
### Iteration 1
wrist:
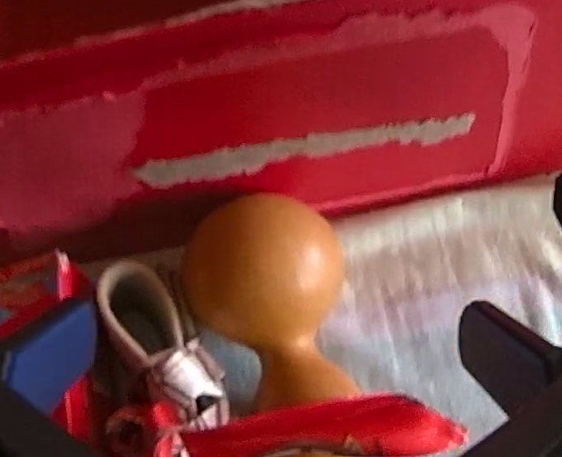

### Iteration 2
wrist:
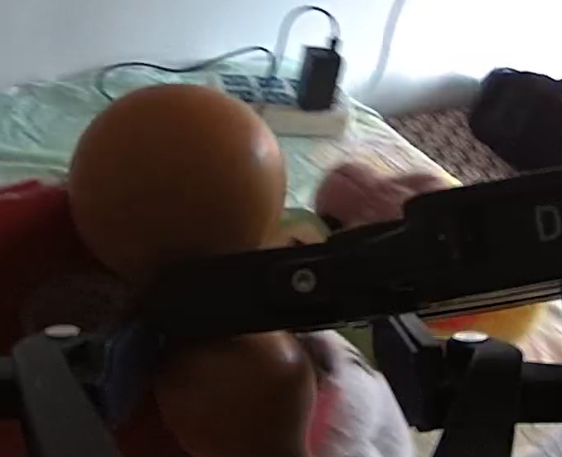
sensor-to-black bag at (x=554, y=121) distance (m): 0.95
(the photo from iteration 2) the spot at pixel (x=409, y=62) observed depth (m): 1.04
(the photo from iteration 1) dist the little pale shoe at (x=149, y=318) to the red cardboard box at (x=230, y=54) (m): 0.10
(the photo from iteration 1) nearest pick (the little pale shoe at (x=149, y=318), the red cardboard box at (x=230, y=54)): red cardboard box
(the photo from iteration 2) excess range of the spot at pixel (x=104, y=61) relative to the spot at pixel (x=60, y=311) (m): 0.34
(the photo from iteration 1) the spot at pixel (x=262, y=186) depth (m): 0.22
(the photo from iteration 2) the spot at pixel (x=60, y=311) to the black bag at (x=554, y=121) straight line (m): 0.86
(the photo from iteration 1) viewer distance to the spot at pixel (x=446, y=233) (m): 0.25
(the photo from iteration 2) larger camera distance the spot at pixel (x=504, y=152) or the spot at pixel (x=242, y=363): spot at pixel (x=504, y=152)
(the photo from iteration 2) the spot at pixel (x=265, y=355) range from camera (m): 0.13
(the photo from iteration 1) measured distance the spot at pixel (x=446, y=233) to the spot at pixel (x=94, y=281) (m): 0.15
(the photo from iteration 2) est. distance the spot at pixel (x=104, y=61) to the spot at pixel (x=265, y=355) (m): 0.67
